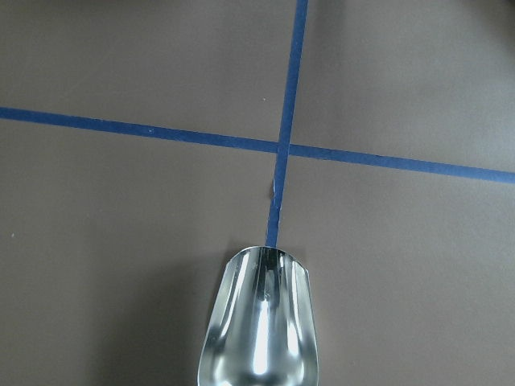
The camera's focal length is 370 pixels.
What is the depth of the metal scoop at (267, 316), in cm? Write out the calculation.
True size ≈ 8.7 cm
Opposite edges: (211, 316), (312, 316)
Size in pixels = 312 - 211 = 101 px
Distance from the camera = focal length · true size / size in pixels = 370 · 8.7 / 101 = 31.9 cm
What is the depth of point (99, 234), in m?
0.328
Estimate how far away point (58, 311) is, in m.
0.327
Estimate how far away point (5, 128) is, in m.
0.323
